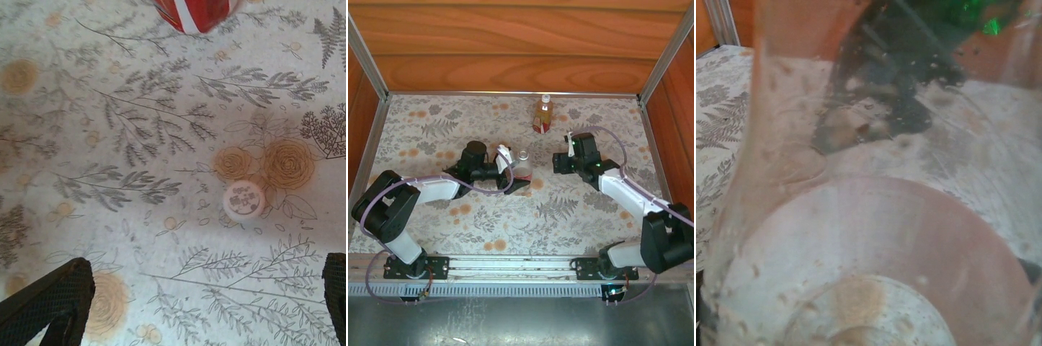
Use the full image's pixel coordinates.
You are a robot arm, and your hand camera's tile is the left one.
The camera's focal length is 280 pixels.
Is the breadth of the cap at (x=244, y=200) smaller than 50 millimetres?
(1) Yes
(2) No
1

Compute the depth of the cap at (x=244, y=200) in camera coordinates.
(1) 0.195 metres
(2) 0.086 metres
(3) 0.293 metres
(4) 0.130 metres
1

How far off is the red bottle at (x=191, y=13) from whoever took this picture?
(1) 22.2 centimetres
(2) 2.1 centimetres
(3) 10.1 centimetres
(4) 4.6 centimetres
1

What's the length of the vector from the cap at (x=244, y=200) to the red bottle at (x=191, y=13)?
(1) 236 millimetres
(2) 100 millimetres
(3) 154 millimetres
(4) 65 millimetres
3

